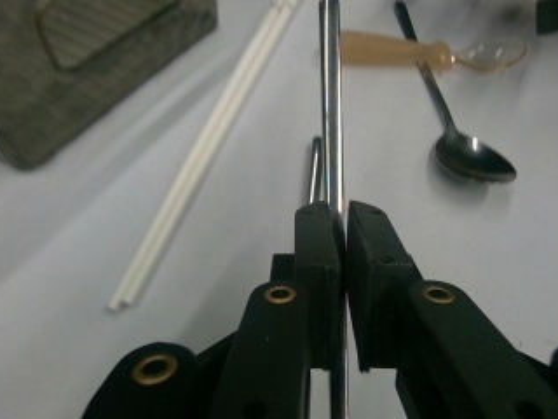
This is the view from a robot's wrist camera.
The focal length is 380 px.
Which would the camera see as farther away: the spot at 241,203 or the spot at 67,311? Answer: The spot at 241,203.
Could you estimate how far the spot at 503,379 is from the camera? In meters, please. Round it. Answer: 0.05 m.
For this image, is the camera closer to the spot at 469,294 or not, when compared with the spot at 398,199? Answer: Yes.
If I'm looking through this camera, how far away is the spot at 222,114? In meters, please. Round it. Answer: 0.20 m.
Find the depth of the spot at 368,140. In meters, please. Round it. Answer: 0.20 m.
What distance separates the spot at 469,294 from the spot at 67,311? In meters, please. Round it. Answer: 0.16 m.
